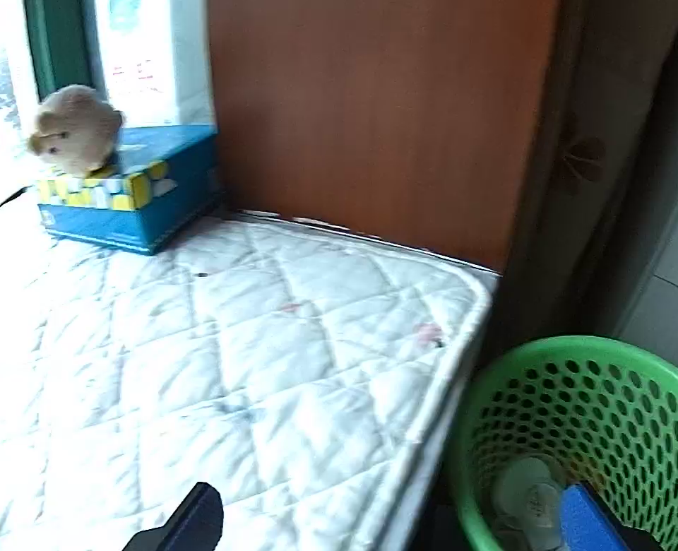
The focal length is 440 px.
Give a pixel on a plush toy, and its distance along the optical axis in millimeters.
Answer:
[76, 128], 337 millimeters

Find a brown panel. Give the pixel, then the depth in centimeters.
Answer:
(382,61), 31.5 centimeters

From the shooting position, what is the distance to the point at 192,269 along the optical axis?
39.1cm

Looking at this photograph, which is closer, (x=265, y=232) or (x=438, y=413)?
(x=438, y=413)

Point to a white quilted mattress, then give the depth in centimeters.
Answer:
(177, 379), 28.8 centimeters

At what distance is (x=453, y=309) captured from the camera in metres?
0.323

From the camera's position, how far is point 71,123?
330mm

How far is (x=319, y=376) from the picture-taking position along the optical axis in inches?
11.12

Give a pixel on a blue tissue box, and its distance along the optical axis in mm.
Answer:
(135, 196), 368 mm

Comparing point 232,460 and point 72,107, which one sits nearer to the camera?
point 232,460

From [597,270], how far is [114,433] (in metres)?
0.780

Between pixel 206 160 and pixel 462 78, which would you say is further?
pixel 206 160

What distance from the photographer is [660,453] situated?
0.331 meters

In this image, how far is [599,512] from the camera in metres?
0.077

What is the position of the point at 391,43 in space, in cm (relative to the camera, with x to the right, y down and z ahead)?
(3.4, -18.2, 30.2)

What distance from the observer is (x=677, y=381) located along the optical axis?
0.313 metres

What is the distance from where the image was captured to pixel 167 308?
351 millimetres

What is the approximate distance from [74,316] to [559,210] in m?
0.656

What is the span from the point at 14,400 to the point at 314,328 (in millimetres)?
266

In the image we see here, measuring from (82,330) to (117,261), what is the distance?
0.321ft

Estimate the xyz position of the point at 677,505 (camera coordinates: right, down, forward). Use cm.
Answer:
(33.1, 20.8, 28.3)
